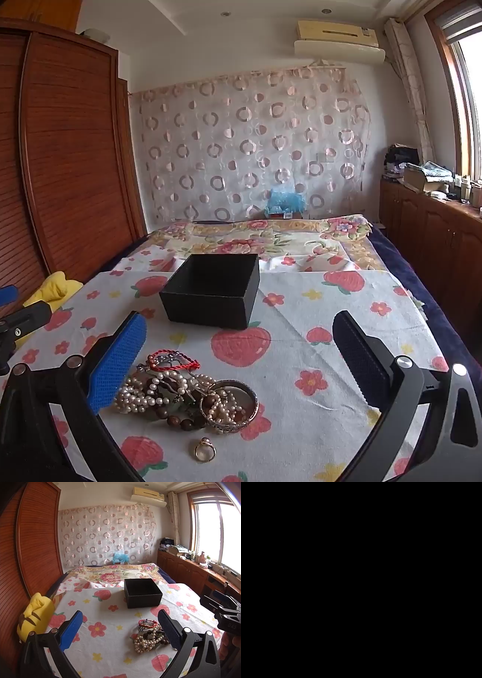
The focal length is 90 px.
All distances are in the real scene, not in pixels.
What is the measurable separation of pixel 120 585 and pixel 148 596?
0.675 m

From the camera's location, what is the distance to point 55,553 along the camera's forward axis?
973 millimetres

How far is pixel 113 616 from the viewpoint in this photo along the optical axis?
0.965 feet

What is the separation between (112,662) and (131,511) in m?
2.354

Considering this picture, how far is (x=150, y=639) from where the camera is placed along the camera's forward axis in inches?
7.82

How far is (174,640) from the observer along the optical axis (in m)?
0.061

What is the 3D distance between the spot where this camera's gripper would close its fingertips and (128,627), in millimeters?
156

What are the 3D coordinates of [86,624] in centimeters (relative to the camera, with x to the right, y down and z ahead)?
(-10.5, 12.5, 25.9)

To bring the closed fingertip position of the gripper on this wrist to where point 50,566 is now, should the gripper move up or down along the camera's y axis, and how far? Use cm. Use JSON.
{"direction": "up", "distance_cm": 25.5}

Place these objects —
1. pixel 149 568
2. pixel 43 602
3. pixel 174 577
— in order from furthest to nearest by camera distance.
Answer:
pixel 174 577
pixel 149 568
pixel 43 602

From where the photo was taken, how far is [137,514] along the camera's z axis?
165.3 cm

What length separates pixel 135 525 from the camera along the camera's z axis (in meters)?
1.784

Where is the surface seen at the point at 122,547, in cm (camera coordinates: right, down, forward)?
(3.7, -85.3, 205.8)

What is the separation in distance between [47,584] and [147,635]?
1.079 metres

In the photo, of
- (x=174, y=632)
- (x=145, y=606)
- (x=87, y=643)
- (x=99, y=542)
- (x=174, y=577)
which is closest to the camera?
(x=174, y=632)

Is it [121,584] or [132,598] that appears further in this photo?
[121,584]

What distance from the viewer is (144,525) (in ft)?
5.868

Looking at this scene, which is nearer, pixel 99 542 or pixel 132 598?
pixel 132 598

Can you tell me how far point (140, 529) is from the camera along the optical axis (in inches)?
72.27

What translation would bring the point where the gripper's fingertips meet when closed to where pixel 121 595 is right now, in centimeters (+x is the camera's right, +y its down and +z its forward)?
(0.5, 1.1, 26.7)

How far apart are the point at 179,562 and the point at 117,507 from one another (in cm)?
173.7

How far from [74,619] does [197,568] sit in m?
1.580

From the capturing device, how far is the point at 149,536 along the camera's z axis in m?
1.925

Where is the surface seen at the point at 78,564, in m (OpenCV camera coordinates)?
(-1.022, -0.481, 2.045)

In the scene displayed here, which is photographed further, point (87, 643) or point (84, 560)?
point (84, 560)

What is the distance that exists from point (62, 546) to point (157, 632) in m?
2.372

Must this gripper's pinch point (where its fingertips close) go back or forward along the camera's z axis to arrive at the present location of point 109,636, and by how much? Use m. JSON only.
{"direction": "forward", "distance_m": 0.097}
